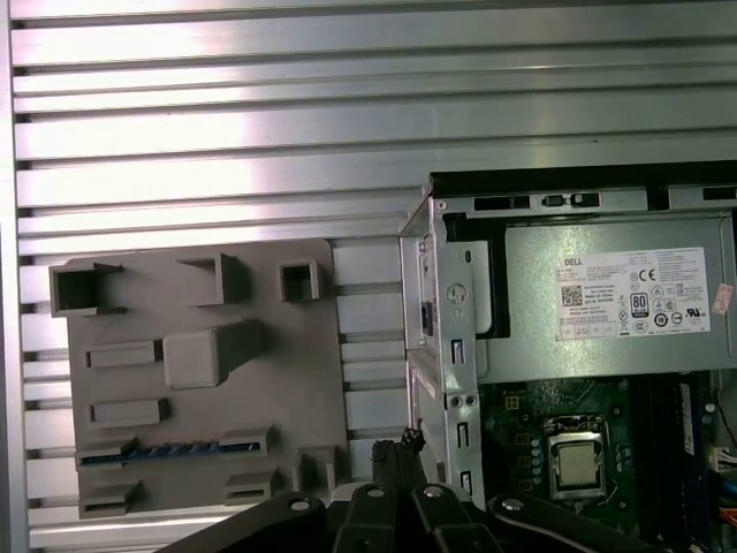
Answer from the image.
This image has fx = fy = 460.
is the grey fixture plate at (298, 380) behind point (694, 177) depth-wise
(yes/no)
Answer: Yes
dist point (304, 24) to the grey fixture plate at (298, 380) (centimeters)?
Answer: 29.9 cm
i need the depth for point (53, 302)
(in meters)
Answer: 0.329 m
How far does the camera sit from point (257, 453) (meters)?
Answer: 0.344 m
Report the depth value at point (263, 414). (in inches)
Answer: 14.5 in
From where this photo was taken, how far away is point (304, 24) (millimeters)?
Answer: 384 mm
